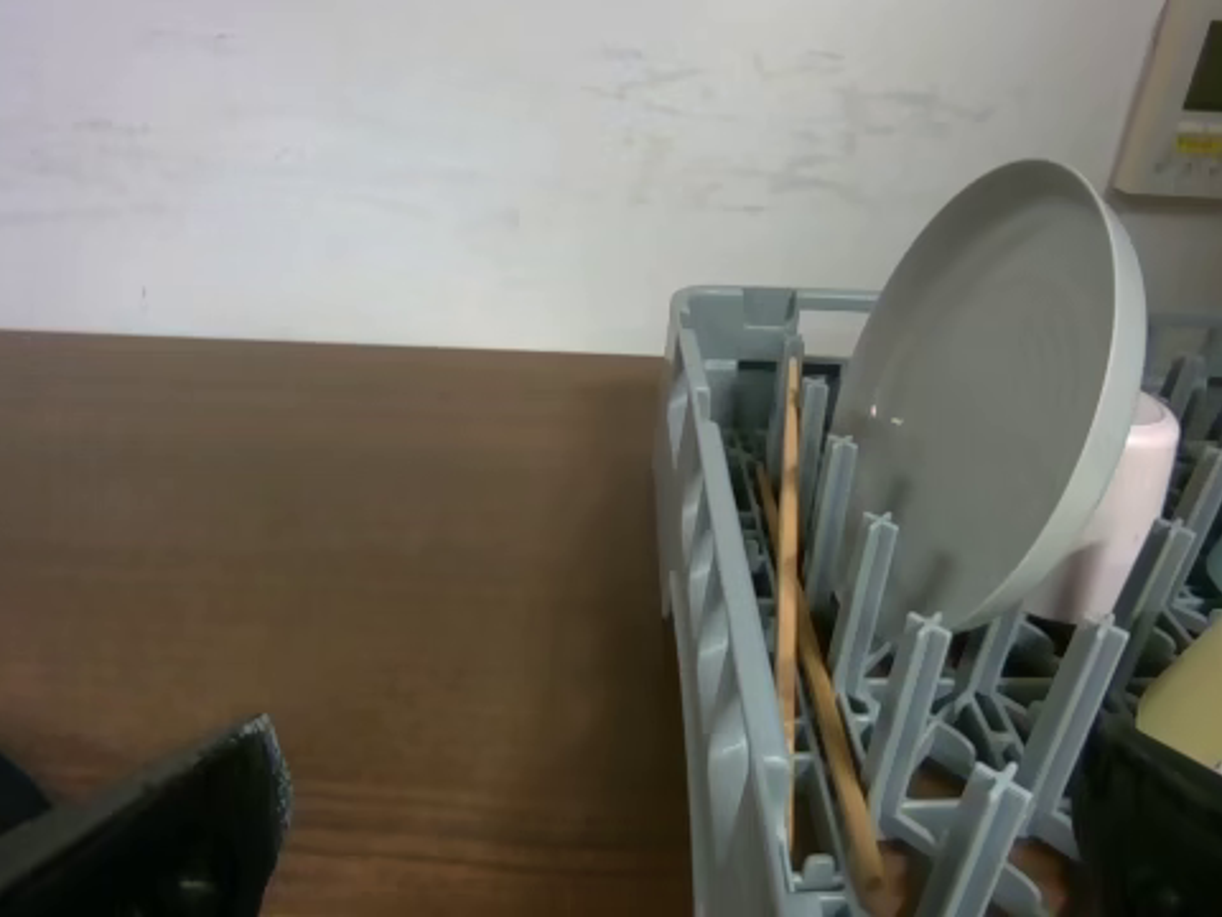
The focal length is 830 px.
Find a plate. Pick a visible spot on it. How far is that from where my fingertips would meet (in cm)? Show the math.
Where the fingertips would meet: pixel (673, 759), depth ≈ 9.5 cm
Plate: pixel (991, 383), depth ≈ 31.8 cm
Ahead = object depth − fingertip depth = 31.8 − 9.5 = 22.3 cm
Right of the fingertips ≈ 12.2 cm
Down from the fingertips ≈ -6.3 cm
Distance = √(ahead² + right² + down²) = √(22.3² + 12.2² + (-6.3)²) = 26.2 cm
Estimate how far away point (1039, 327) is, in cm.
29.6
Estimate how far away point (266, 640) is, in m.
0.34
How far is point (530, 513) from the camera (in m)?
0.44
